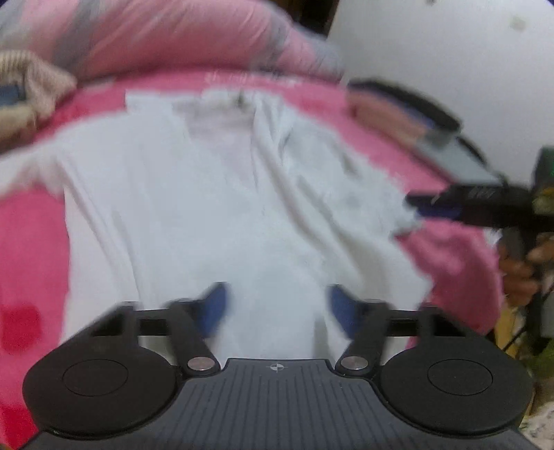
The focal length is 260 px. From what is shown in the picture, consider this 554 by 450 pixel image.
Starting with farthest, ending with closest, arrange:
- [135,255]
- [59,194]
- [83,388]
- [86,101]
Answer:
1. [86,101]
2. [59,194]
3. [135,255]
4. [83,388]

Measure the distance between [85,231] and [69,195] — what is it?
0.188 feet

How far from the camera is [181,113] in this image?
0.382 m

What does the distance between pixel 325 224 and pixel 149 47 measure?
615mm

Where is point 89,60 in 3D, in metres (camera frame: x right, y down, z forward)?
(-0.445, -0.395, 0.388)

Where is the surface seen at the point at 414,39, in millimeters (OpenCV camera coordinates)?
(880, -1223, 1172)

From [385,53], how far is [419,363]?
196.8 cm

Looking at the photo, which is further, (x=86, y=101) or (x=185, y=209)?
(x=86, y=101)

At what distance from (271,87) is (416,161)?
451 mm

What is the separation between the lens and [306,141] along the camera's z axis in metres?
0.372

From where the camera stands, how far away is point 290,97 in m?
0.649

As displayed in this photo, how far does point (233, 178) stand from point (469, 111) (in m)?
1.526

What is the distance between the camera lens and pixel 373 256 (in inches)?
8.24

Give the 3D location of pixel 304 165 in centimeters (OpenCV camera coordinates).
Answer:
(3.4, -8.0, 32.7)

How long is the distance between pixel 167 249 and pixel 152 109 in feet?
0.968

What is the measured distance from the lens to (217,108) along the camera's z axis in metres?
0.412

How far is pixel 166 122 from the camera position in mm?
338

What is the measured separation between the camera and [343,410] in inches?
1.77

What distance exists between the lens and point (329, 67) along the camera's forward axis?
0.911m

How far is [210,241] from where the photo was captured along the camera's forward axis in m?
0.205

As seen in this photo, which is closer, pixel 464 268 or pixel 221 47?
pixel 464 268

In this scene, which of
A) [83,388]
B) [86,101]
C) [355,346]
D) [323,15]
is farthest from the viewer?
[323,15]

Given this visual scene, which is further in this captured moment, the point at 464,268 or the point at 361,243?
the point at 464,268
